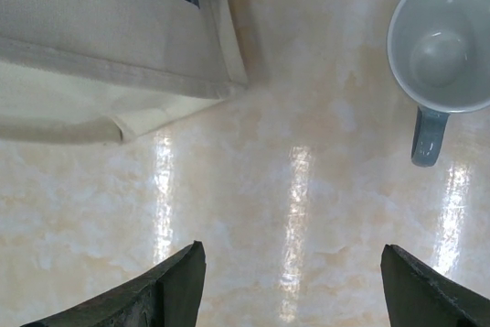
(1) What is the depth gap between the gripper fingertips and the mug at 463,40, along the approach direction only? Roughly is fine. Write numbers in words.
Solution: Seventeen centimetres
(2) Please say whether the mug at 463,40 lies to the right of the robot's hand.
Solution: Yes
